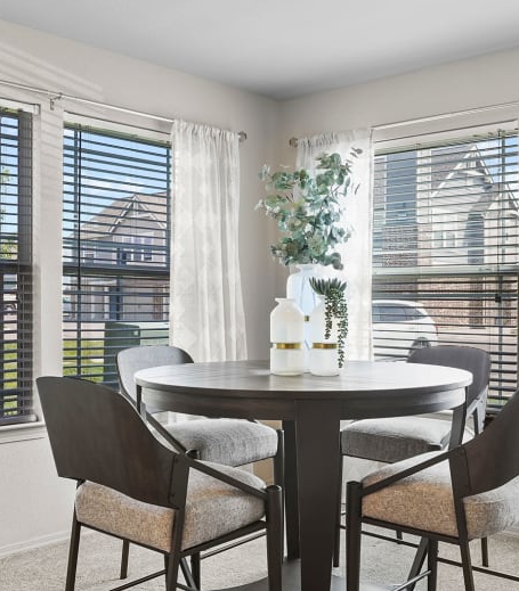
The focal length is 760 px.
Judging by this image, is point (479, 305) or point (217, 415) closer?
point (217, 415)

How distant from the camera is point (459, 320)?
4.08 m

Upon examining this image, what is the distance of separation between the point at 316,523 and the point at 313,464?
0.63 feet

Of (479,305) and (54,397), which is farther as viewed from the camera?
(479,305)

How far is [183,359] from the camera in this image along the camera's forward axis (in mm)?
3636

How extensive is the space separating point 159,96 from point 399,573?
2782mm

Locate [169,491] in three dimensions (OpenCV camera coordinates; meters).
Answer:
(-0.24, 0.53, 2.04)

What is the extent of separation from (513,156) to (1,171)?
254cm

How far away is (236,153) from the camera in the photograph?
180 inches

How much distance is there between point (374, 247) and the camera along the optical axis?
4.45m

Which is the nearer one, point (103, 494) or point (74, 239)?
point (103, 494)

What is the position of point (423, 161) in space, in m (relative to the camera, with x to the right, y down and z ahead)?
(0.92, -0.76, 4.26)

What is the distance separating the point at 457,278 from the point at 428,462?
2.05m

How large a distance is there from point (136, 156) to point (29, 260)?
889 mm

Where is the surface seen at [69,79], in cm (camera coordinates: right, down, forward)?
(-95, -108, 387)

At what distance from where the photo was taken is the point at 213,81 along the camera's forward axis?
455 cm

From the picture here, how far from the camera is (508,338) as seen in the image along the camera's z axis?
3.88m

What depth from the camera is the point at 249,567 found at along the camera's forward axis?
10.7 feet

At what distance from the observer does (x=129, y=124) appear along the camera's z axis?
4157 mm

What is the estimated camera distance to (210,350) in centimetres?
432

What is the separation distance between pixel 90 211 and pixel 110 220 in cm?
12
